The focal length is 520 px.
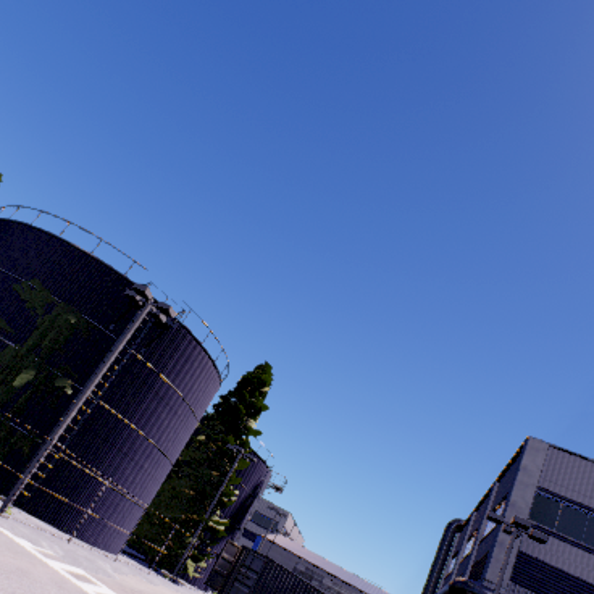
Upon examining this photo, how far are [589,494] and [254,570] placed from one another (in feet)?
53.6

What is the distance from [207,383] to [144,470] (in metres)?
6.53

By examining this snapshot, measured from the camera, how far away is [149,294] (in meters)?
21.1

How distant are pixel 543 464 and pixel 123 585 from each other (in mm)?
20437

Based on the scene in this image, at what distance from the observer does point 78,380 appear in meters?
24.5

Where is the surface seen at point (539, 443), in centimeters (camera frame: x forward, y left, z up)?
(2675, -1205, -752)

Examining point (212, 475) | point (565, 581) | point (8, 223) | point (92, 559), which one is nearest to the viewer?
point (92, 559)

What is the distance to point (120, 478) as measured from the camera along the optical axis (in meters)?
25.9

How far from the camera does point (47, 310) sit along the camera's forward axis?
81.8ft

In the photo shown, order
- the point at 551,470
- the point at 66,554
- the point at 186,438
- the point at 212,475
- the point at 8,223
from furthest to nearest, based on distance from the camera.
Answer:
the point at 212,475 > the point at 186,438 > the point at 8,223 > the point at 551,470 > the point at 66,554

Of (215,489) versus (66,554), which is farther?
(215,489)

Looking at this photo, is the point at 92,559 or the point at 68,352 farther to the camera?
the point at 68,352

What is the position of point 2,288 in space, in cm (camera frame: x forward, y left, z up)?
(2512, 1510, 36)

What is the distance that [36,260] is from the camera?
85.6ft

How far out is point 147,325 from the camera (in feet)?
88.2

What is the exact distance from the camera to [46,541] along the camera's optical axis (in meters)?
17.4

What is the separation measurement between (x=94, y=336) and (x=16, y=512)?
351 inches

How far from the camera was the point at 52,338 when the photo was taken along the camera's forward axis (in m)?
24.3

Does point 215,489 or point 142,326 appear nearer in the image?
point 142,326

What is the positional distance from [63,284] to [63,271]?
2.45 feet

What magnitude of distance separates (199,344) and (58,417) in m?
8.94

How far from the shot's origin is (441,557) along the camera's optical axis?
44.3m

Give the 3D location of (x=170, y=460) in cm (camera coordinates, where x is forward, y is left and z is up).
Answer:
(3023, 782, -1015)
